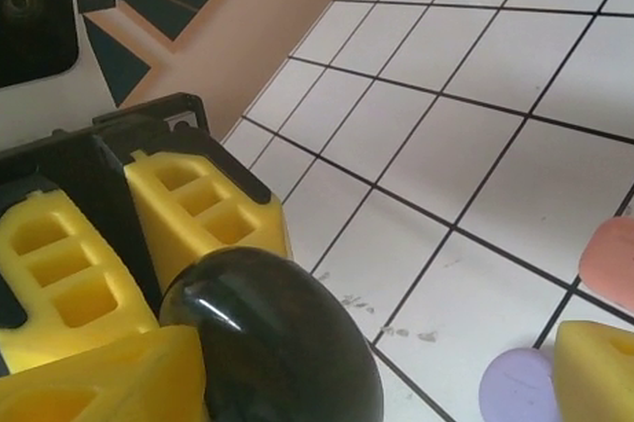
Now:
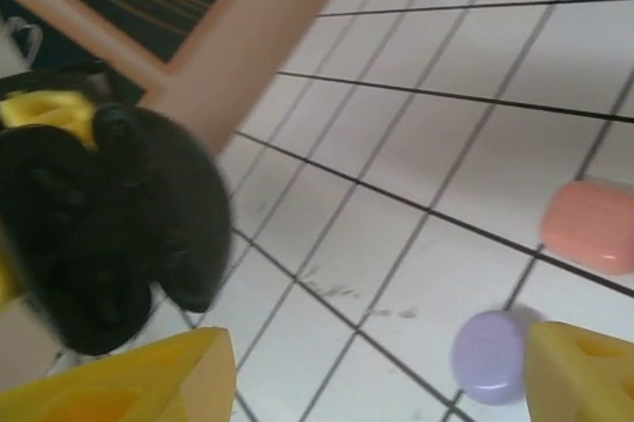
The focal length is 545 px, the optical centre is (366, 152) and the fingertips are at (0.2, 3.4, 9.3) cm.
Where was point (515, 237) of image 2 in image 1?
[548, 267]
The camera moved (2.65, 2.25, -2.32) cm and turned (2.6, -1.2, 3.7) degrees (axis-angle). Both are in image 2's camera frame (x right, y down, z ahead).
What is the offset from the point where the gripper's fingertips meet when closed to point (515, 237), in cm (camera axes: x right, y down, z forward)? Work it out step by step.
Match in image 1: (548, 267)
Lens distortion: small
With the camera's turn undone = (548, 267) rotated by (-2.6, 1.2, -3.7) degrees = (571, 281)
Parallax in x = 571 - 515 = 56 px
Pixels from centre = 571 - 366 = 205 px
Depth = (focal length * move right - pixels from centre * move ahead) / parallax = (545 * 2.65 - 205 * (-2.32)) / 56 = (1444.25 - (-475.6)) / 56 = 1919.85 / 56 = 34.3 cm
Right of the camera = (x - centre x) * depth / focal length = (515 - 366) * 34.3 / 545 = 9.4 cm
Down from the camera = (y - centre y) * depth / focal length = (237 - 152) * 34.3 / 545 = 5.3 cm
Offset = (right, down, depth) - fingertips = (9.4, 5.3, 34.3) - (0.2, 3.4, 9.3) = (9.2, 1.9, 25.0) cm
Would the fingertips close on that exact spot? no
